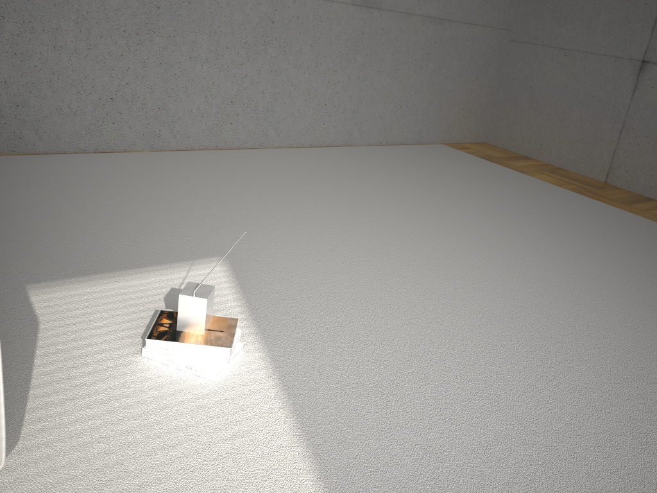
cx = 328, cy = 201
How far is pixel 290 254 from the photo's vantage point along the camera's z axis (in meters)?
2.70

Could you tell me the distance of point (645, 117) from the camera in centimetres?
485

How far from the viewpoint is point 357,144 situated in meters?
5.14

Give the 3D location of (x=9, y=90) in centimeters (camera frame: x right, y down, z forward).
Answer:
(-190, -66, 338)

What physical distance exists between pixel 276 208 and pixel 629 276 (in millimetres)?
1976

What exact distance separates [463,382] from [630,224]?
2719mm

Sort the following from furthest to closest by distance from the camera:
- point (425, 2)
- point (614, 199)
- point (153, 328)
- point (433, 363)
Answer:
point (425, 2) → point (614, 199) → point (433, 363) → point (153, 328)

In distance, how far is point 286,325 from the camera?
2107 mm

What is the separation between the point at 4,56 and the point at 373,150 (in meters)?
2.90

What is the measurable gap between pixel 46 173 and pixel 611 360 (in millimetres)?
3032

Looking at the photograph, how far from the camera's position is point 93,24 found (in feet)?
11.6

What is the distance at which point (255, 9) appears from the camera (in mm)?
4118

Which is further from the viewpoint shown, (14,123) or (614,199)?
(614,199)

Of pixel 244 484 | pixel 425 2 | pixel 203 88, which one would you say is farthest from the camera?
pixel 425 2

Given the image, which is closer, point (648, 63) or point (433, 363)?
point (433, 363)

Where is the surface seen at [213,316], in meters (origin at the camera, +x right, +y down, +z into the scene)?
(-0.39, 0.39, 1.91)

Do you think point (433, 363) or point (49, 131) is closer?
point (433, 363)

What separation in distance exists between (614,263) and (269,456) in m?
2.50

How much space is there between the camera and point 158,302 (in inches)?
83.9

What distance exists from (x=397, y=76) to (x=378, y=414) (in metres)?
3.89

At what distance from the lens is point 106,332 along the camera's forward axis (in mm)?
1900

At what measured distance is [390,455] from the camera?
1.56 metres

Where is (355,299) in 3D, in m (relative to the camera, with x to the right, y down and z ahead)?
(0.11, 0.41, 2.37)
